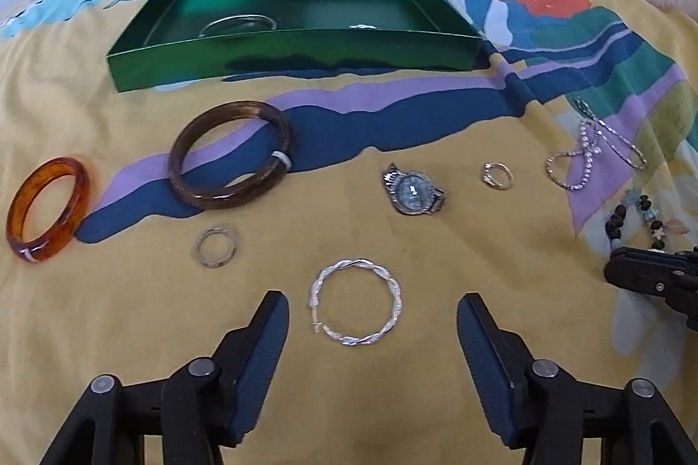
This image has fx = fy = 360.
the watch @ (411,190), width
1. 3.4 cm
2. 6.4 cm
Answer: 1.
How far off is the green tray @ (312,2) from whoever took this picture?
1. 16.7 cm
2. 33.6 cm
Answer: 2.
Between the watch @ (411,190) and the yellow bedspread @ (372,452), which is nearer the lens?
1. the watch
2. the yellow bedspread
Answer: 2.
